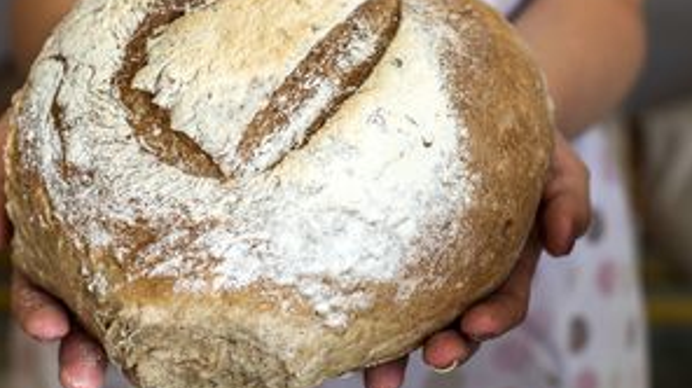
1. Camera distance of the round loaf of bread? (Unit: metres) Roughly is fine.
1.3
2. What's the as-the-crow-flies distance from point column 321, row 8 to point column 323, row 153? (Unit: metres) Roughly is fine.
0.1
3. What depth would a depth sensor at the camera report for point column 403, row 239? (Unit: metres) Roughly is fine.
1.3
